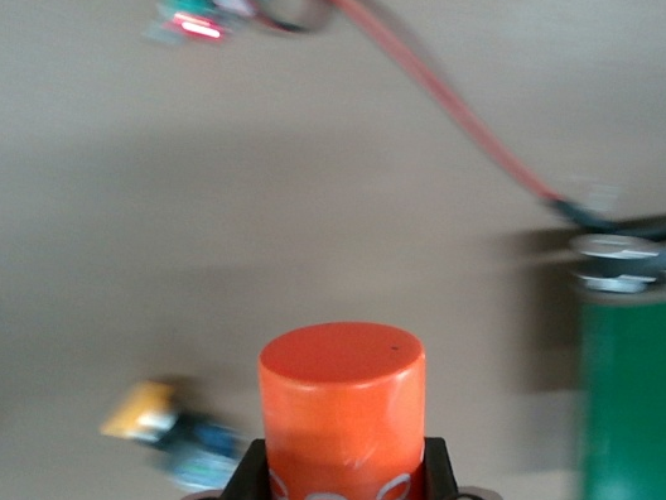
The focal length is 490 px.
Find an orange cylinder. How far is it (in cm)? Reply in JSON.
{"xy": [341, 381], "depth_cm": 12.0}
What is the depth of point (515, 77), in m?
0.252
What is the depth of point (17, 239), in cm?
27.6
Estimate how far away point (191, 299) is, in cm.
29.5
